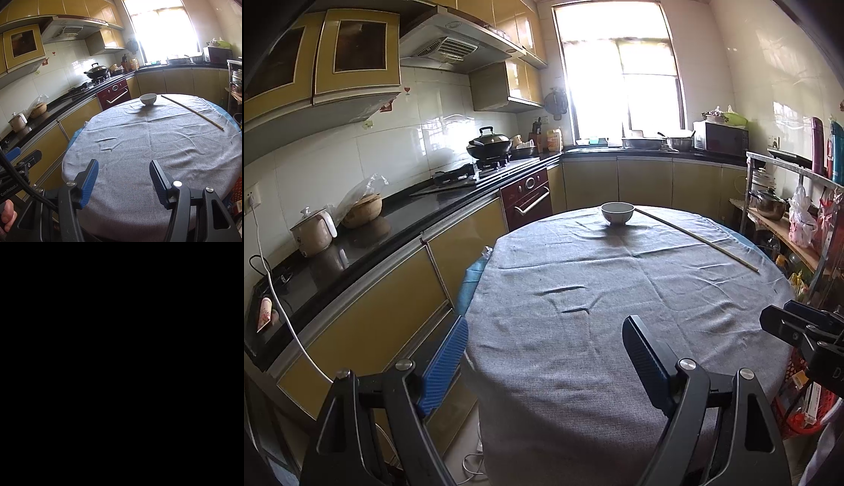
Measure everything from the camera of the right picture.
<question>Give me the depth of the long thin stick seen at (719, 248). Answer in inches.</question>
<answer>20.6in</answer>
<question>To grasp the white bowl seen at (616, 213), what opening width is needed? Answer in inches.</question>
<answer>4.0in</answer>
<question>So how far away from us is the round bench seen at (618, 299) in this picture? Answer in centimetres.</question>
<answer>43.5cm</answer>
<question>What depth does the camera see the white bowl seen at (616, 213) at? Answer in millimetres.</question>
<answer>705mm</answer>
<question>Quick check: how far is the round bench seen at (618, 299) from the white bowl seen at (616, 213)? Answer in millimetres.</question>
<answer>361mm</answer>
